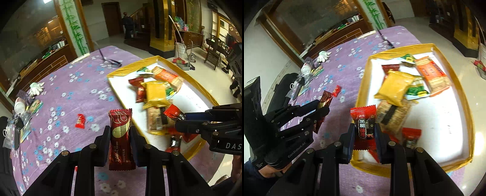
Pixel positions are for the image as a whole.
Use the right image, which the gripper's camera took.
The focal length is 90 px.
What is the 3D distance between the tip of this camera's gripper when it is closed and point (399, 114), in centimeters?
7.8

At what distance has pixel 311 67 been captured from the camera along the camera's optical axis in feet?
1.979

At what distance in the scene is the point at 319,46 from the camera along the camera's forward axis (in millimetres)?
1075

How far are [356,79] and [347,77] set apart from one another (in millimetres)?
51

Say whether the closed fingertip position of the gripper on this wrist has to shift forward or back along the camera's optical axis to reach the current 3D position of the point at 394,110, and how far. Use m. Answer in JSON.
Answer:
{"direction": "forward", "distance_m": 0.049}

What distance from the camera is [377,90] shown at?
9.90 inches

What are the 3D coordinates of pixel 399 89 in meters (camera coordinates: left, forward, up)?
(-0.065, 0.164, 0.022)

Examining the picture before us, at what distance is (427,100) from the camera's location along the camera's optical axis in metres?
0.167

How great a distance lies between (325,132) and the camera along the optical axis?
0.842 ft

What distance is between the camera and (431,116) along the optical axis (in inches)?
5.86

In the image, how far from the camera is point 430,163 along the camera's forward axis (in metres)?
0.047

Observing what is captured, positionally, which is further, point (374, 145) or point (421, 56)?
point (421, 56)

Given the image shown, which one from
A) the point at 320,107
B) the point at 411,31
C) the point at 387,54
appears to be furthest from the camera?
the point at 411,31

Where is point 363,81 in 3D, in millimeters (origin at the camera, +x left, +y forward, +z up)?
(4, 241, 54)

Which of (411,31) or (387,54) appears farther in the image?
(411,31)

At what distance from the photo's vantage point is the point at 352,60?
417 mm

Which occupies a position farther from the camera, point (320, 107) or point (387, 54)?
point (387, 54)

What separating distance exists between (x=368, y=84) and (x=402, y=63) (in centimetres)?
12.8

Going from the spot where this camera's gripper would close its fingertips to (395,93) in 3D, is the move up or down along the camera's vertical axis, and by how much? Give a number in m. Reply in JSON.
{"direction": "up", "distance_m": 0.051}

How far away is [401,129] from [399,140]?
21 mm

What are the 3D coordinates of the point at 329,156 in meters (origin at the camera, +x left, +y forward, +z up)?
(0.028, 0.061, -0.044)

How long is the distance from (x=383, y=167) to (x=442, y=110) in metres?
0.162

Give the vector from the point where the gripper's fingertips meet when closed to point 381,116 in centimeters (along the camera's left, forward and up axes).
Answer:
(-3.3, 5.7, 0.7)

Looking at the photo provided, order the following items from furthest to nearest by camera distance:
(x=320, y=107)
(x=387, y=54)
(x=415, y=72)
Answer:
(x=387, y=54)
(x=415, y=72)
(x=320, y=107)

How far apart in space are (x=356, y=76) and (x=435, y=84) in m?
0.260

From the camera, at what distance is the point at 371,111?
12.7 centimetres

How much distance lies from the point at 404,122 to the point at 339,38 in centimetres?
129.4
